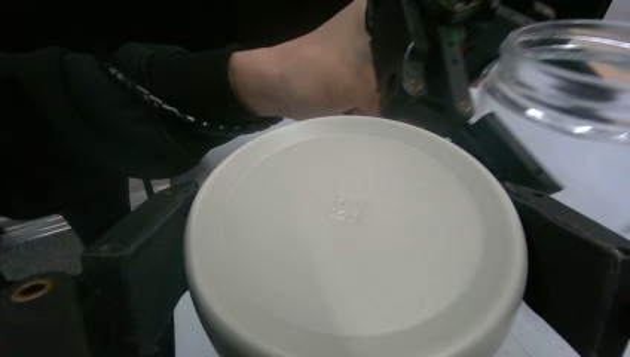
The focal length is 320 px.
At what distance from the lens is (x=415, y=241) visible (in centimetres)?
7.2

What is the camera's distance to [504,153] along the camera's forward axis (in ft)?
0.412

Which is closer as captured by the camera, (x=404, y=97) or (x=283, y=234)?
(x=283, y=234)

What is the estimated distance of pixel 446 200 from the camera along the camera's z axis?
79mm

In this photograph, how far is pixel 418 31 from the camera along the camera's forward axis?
0.129 m

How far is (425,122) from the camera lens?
13.0cm

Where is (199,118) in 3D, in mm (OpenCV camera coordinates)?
(-86, -45, 243)

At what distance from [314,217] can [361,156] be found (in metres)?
0.024

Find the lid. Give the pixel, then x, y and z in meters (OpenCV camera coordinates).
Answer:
(357, 238), at (0.010, 0.014, 0.073)

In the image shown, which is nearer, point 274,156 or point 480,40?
point 274,156

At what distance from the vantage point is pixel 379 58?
146 mm

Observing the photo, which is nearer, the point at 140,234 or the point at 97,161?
the point at 140,234

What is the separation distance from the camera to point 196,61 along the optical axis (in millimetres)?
235

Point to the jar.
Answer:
(571, 82)

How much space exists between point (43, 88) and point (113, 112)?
0.052m

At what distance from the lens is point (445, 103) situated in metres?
0.124

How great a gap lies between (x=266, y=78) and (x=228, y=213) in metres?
0.160

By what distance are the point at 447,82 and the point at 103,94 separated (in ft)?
0.787

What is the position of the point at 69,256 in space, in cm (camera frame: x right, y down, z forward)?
(-85.8, 27.4, 112.0)
